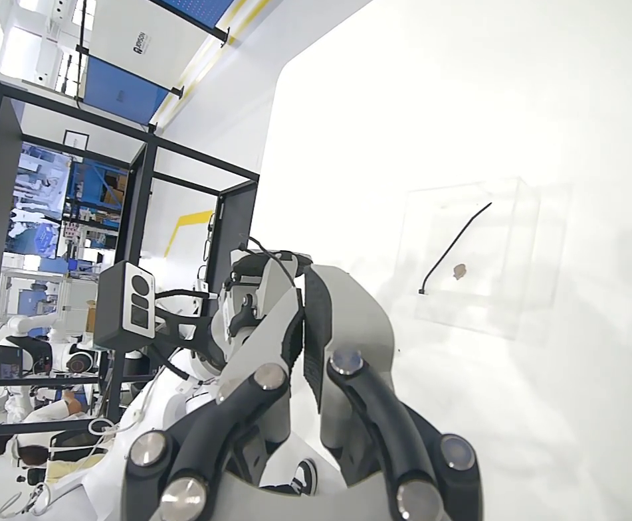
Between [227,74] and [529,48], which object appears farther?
[227,74]

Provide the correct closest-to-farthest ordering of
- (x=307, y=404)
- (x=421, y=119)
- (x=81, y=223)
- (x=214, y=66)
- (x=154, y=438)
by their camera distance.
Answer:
(x=154, y=438)
(x=421, y=119)
(x=307, y=404)
(x=214, y=66)
(x=81, y=223)

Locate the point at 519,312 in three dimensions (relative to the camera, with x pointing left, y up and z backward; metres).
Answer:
(-0.158, -0.043, -0.242)

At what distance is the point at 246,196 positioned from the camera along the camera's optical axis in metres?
1.153

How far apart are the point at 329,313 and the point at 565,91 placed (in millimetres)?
289

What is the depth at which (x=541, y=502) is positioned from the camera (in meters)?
0.203

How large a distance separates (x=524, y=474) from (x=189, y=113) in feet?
13.342

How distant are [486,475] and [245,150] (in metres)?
2.265

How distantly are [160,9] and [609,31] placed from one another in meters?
3.531

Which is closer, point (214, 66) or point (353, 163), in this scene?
point (353, 163)

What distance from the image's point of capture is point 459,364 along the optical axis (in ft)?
0.888

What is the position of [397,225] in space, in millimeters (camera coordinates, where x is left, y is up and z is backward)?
(-87, 32, -352)

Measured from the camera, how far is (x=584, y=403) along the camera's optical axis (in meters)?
0.199

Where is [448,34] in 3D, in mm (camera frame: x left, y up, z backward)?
(-146, 249, -347)

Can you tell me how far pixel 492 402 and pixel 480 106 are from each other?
26.7 centimetres

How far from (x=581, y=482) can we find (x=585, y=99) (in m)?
0.274

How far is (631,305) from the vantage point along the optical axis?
0.626 ft

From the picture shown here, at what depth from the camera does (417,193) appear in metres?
0.339

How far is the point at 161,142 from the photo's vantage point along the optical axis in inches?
36.85

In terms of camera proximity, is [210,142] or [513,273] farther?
[210,142]

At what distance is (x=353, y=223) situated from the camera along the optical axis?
0.405 m

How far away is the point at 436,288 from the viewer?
30.1 cm

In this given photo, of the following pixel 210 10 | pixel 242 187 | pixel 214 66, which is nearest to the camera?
pixel 242 187
